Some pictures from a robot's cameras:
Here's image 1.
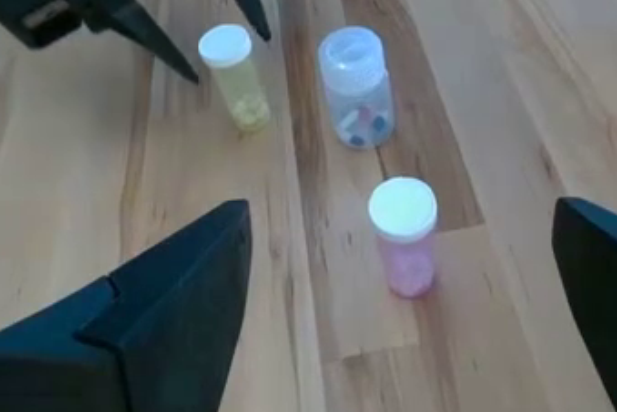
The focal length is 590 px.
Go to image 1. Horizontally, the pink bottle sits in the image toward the right.
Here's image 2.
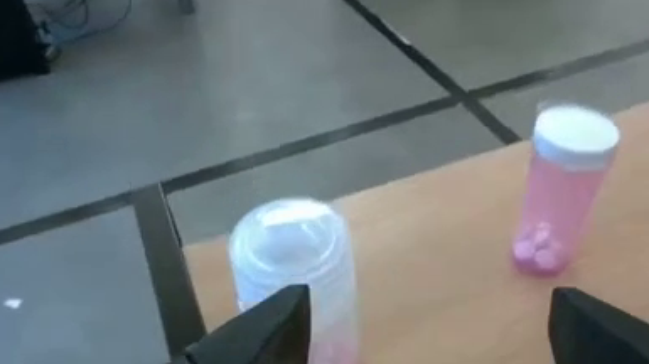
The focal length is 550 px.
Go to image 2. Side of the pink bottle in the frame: right.
